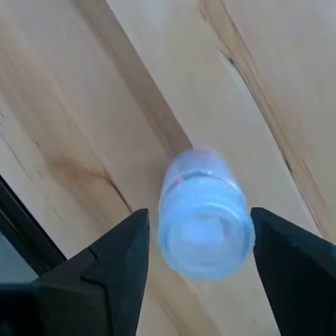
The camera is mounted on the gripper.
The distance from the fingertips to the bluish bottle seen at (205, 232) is 2.2 cm.
